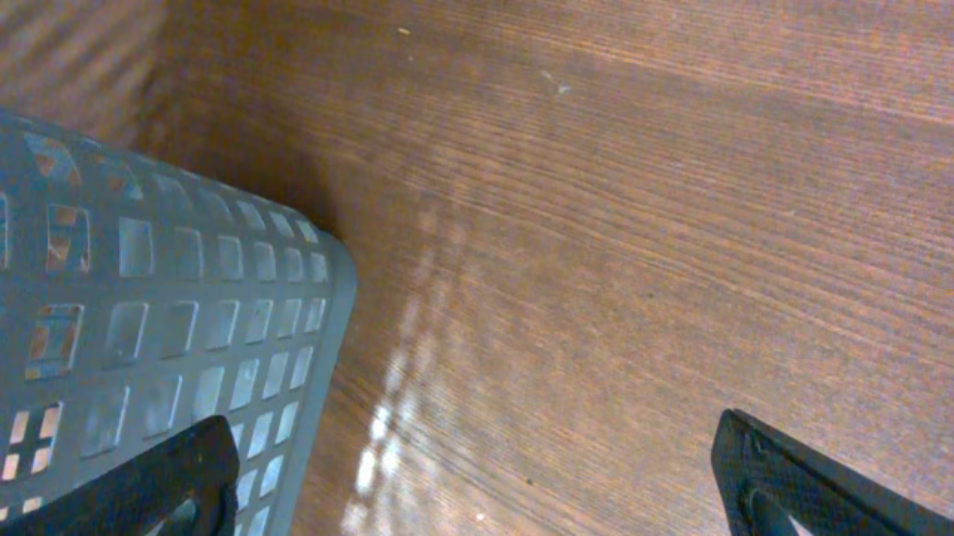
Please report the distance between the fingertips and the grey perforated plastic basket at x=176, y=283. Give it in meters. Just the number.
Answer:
0.162
